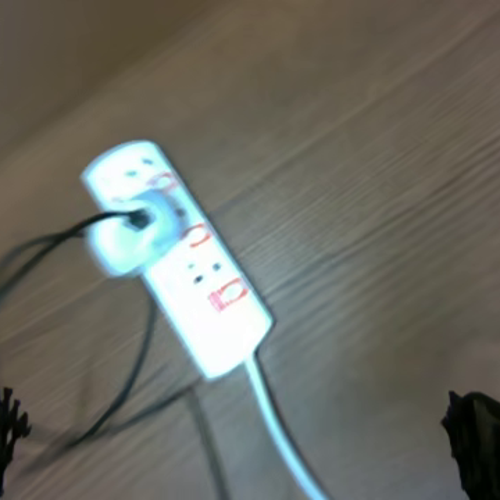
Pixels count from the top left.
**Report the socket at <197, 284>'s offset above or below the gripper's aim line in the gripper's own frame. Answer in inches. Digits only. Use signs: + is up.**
-4.1

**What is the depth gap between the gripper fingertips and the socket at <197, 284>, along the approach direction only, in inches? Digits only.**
9.6

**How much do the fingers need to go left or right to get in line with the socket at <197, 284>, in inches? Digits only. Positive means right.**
-1.4

